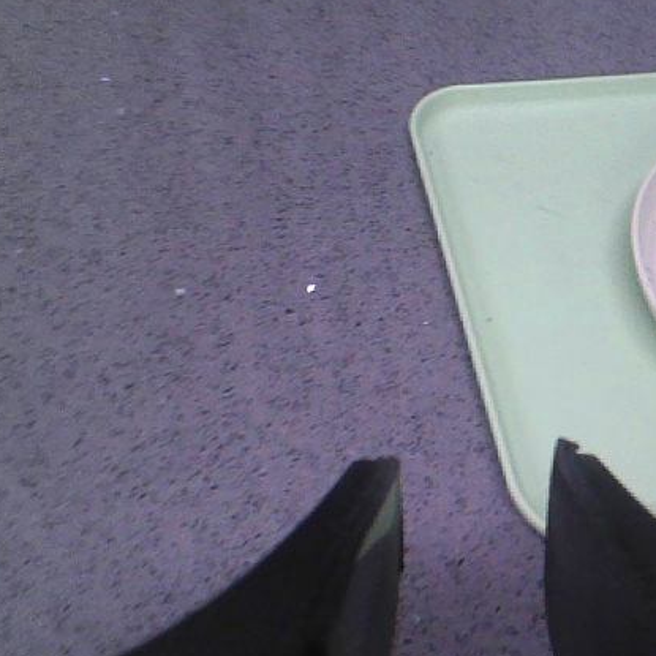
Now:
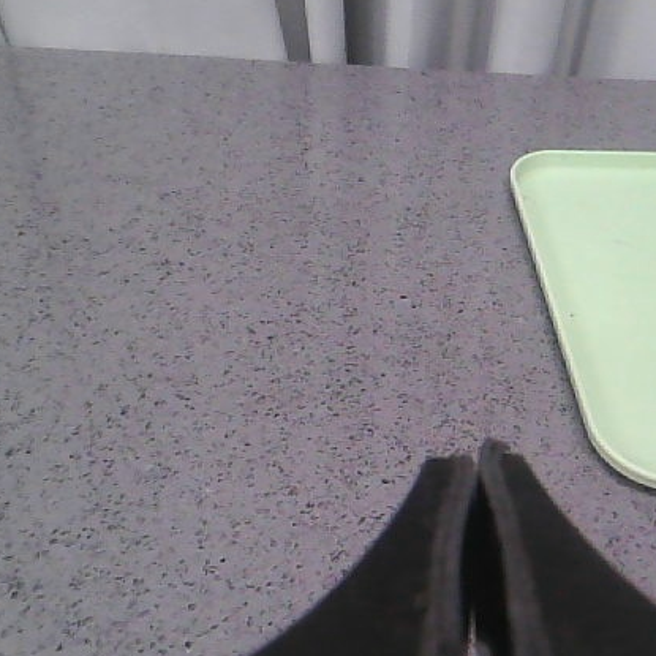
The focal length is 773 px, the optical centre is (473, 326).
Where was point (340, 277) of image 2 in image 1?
[211, 290]
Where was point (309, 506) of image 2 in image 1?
hidden
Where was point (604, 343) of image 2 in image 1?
[526, 354]
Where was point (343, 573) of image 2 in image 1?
out of view
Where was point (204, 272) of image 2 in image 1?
[39, 299]
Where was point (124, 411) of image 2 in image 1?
out of view
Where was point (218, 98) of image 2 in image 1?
[44, 29]
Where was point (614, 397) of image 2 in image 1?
[537, 428]
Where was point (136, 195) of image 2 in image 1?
out of view
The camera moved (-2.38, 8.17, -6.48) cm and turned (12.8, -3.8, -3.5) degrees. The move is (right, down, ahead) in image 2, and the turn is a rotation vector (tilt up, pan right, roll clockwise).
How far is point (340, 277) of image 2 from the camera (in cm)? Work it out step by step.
In image 1: (211, 290)
Lens distortion: small
Without the rotation = (211, 290) rotated by (-12.8, 3.8, 3.5) degrees = (262, 449)
Shift in y = 449 − 277 = 172 px
Pixels from centre = 449 − 326 = 123 px
Depth = (focal length × move down − pixels from centre × move ahead) ÷ shift = (773 × 8.17 − 123 × (-6.48)) ÷ 172 = (6315.41 − (-797.04)) ÷ 172 = 7112.45 ÷ 172 = 41.4 cm
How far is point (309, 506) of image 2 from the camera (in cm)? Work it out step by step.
In image 1: hidden, so can't triangulate
Depth by eye ≈ 30.9 cm
